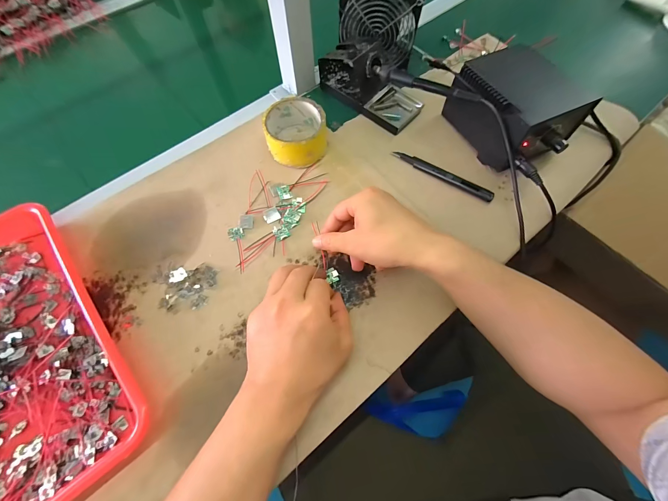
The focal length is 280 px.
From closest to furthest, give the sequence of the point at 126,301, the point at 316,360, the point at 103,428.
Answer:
the point at 316,360 < the point at 103,428 < the point at 126,301

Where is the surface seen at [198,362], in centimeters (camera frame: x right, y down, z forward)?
(-14.8, 12.2, 30.8)

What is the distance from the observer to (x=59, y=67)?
1.715 feet

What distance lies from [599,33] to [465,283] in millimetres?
794

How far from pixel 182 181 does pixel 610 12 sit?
959 mm

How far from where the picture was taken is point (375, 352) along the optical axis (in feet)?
1.02

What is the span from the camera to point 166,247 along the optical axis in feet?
1.19

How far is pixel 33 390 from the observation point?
28.3 cm

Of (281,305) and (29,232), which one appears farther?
(29,232)

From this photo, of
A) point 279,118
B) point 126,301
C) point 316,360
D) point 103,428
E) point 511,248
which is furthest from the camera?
point 279,118

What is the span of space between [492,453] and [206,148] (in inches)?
25.04

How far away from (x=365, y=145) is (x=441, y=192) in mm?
132

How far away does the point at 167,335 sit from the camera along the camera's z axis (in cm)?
31.8

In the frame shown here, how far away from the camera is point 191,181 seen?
0.40m

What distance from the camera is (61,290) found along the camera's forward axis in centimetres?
33.5

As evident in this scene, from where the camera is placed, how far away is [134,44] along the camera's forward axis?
719 millimetres

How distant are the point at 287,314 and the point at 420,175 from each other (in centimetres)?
28.0

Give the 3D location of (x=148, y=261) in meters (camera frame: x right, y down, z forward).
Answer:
(-0.234, 0.014, 0.355)

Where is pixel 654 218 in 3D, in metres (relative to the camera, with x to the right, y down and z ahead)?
(0.883, -0.089, 0.777)

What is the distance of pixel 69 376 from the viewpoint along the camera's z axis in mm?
292

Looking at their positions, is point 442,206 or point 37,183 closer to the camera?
point 442,206

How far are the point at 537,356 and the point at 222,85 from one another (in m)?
0.97

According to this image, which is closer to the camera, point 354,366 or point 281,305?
point 281,305
